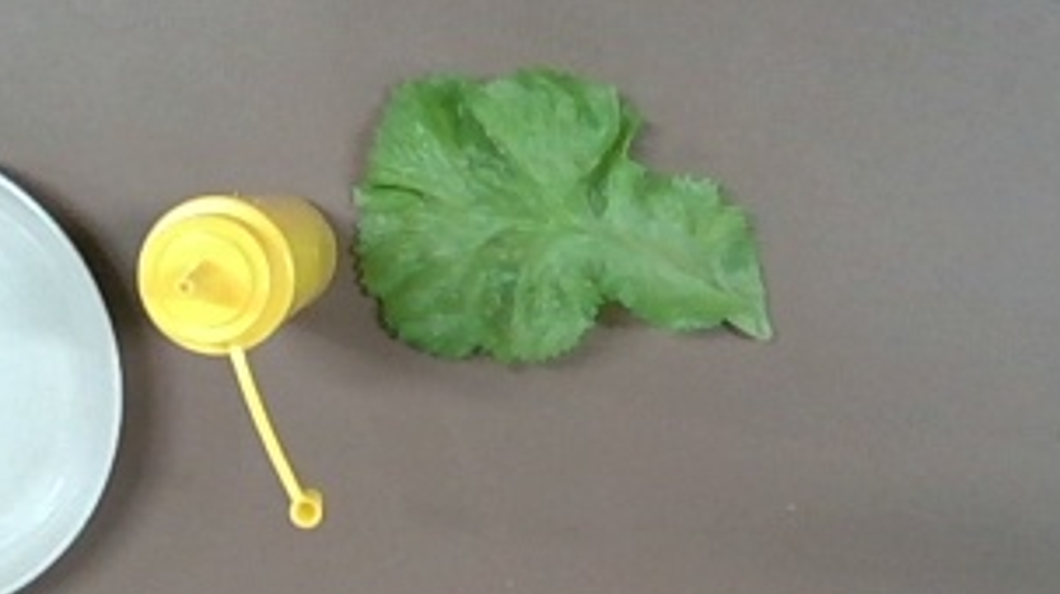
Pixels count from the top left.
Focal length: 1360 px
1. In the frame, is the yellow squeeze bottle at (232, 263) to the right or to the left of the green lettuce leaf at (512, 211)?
left
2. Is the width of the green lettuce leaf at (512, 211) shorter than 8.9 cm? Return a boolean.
false
